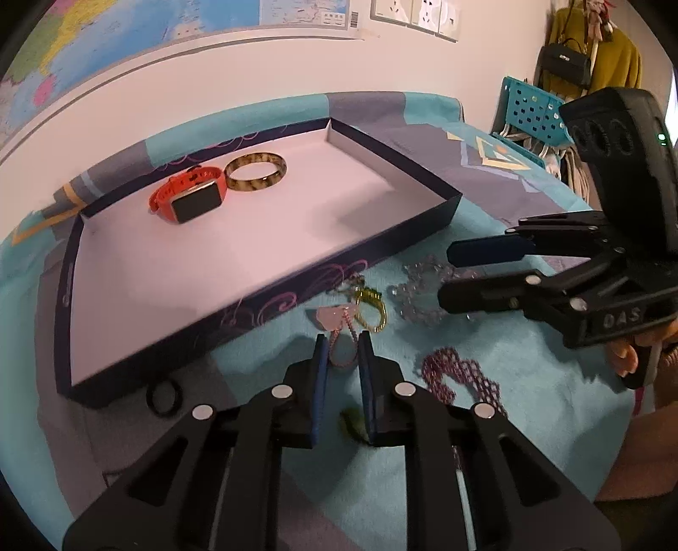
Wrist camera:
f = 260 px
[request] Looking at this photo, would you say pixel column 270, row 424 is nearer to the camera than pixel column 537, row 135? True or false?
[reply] true
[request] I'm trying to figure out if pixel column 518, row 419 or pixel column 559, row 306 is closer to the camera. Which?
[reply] pixel column 559, row 306
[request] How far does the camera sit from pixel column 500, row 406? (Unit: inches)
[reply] approx. 4.3 inches
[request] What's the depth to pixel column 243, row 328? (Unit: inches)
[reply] approx. 5.0 inches
